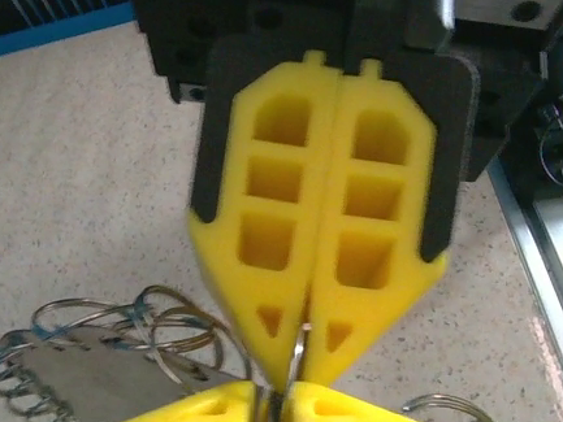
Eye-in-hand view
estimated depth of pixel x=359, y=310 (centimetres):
9.4
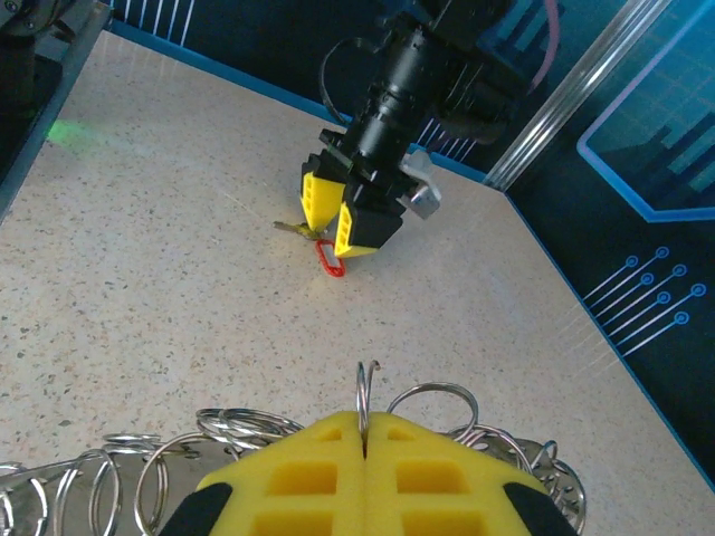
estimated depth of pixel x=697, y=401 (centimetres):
55.7
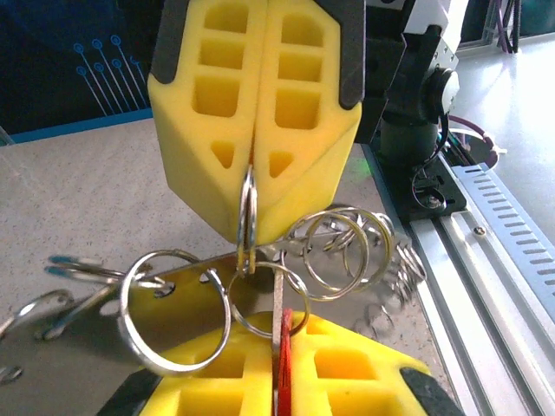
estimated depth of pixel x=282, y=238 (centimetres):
8.4
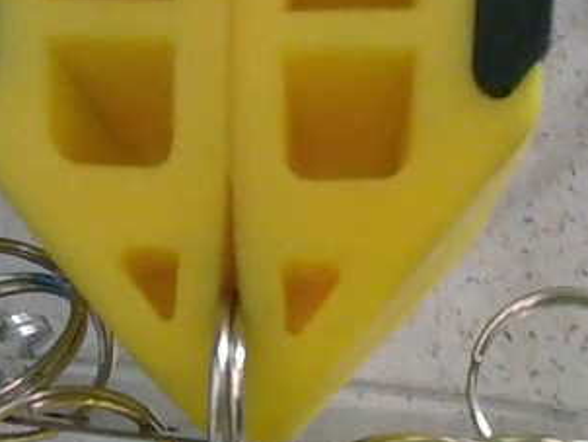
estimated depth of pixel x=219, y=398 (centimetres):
6.1
